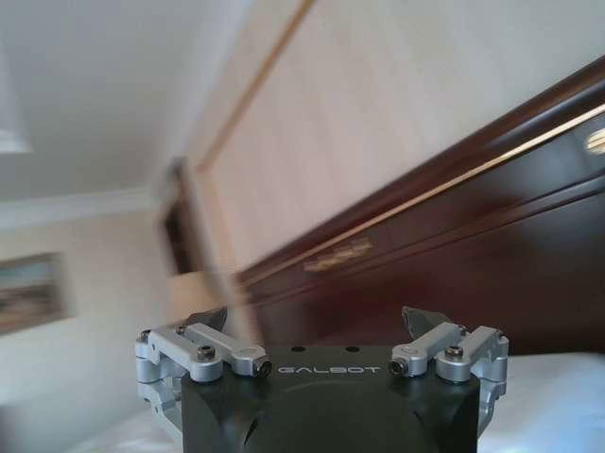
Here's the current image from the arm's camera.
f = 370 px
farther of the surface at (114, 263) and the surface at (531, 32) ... surface at (114, 263)
